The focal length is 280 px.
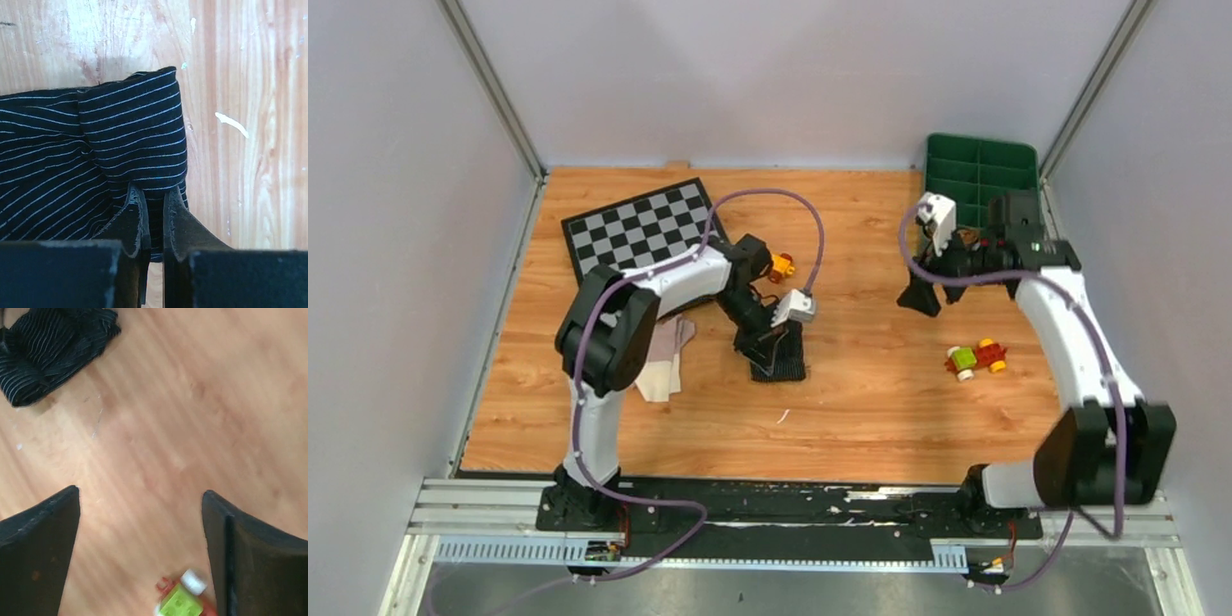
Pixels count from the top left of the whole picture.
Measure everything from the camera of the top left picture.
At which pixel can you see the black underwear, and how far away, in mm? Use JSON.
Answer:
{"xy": [43, 161], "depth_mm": 140}

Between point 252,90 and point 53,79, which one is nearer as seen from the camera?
point 53,79

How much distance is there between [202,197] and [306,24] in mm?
153

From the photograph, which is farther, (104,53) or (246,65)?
(246,65)

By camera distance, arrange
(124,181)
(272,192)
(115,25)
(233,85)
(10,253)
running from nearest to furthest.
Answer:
1. (10,253)
2. (124,181)
3. (115,25)
4. (233,85)
5. (272,192)

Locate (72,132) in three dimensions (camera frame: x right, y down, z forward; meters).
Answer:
(-0.040, -0.011, 0.139)

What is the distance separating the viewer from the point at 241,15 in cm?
18.3

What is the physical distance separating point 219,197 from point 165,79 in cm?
11.1

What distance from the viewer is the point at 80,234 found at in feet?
0.486

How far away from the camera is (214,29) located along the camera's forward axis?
0.177m

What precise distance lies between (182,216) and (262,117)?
0.137 meters

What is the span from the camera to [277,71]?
20.3 centimetres

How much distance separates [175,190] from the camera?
0.126 metres

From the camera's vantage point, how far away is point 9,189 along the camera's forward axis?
0.134m

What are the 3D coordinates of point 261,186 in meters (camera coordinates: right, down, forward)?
(0.084, 0.025, 0.215)

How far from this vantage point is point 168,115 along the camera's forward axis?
0.122 metres

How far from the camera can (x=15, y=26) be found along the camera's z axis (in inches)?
5.33

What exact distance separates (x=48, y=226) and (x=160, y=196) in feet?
0.204
